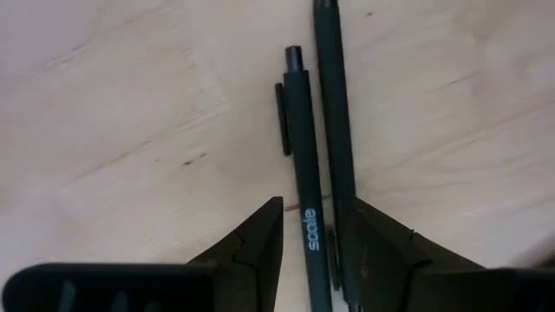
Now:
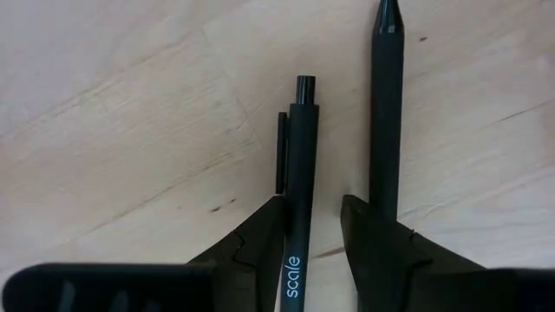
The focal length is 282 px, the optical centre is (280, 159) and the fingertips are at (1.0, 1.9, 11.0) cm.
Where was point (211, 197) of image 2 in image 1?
[185, 151]
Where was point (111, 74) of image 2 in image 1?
[98, 34]
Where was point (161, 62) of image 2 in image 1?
[144, 26]
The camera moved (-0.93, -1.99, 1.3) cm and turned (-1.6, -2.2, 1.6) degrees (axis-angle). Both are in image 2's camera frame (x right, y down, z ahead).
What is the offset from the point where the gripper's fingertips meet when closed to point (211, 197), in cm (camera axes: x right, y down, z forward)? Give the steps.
In image 1: (185, 151)
Lens distortion: small
Corrected for the turn = (185, 151) rotated by (1.6, 2.2, -1.6) degrees = (197, 146)
Shift in y = 146 - 197 = -51 px
Pixels from centre = 146 - 159 = -13 px
Depth = (focal length * move down - pixels from centre * move ahead) / shift = (282 * (-1.99) - (-13) * 1.3) / (-51) = (-561.18 - (-16.9)) / (-51) = -544.28 / (-51) = 10.7 cm
Right of the camera = (x - centre x) * depth / focal length = (211 - 280) * 10.7 / 282 = -2.6 cm
Down from the camera = (y - centre y) * depth / focal length = (197 - 159) * 10.7 / 282 = 1.4 cm
Offset = (right, down, depth) - fingertips = (-2.6, 1.4, 10.7) - (1.0, 1.9, 11.0) = (-3.6, -0.5, -0.3) cm
Between the fingers? maybe
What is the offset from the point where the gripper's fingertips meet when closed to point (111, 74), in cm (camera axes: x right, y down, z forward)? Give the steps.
In image 1: (98, 34)
Lens distortion: small
Corrected for the turn = (98, 34) rotated by (1.6, 2.2, -1.6) degrees = (107, 33)
Shift in y = 33 - 74 = -41 px
Pixels from centre = 33 - 159 = -126 px
Depth = (focal length * move down - pixels from centre * move ahead) / shift = (282 * (-1.99) - (-126) * 1.3) / (-41) = (-561.18 - (-163.8)) / (-41) = -397.38 / (-41) = 9.7 cm
Right of the camera = (x - centre x) * depth / focal length = (111 - 280) * 9.7 / 282 = -5.8 cm
Down from the camera = (y - centre y) * depth / focal length = (74 - 159) * 9.7 / 282 = -2.9 cm
Offset = (right, down, depth) - fingertips = (-5.8, -2.9, 9.7) - (1.0, 1.9, 11.0) = (-6.8, -4.8, -1.3) cm
Between the fingers? no
